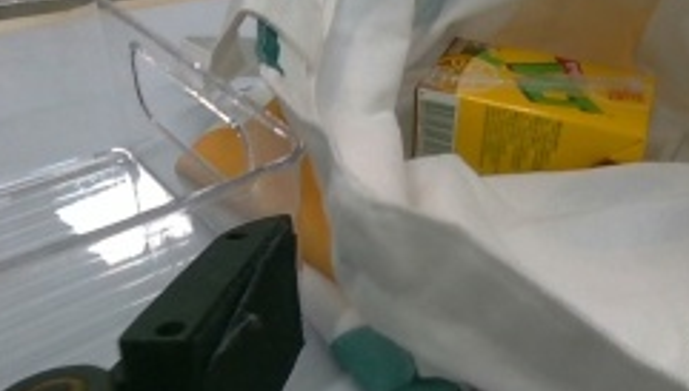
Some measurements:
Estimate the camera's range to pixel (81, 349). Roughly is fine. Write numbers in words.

Two hundred fourteen millimetres

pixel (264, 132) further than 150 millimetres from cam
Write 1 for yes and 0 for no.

1

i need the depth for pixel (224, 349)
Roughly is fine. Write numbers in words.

Seventy-two millimetres

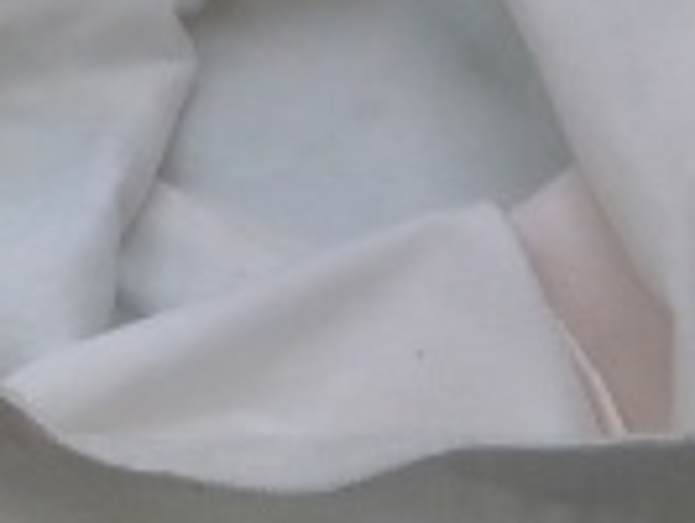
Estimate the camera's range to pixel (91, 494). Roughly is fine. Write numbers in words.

One hundred forty-four millimetres

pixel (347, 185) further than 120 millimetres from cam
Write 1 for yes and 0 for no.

1

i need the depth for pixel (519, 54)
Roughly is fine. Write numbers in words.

Three hundred five millimetres

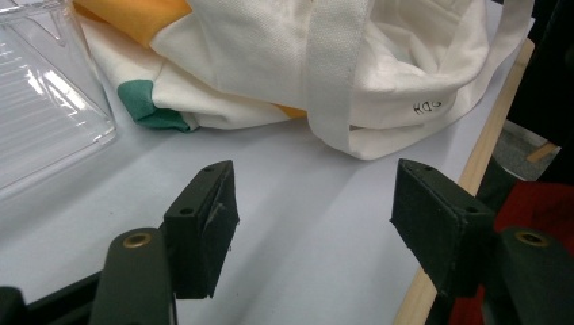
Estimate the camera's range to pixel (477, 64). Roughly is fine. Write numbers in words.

One hundred seventy-three millimetres

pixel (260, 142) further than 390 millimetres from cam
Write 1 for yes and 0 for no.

0

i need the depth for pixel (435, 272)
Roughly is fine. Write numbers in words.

Seventy-eight millimetres

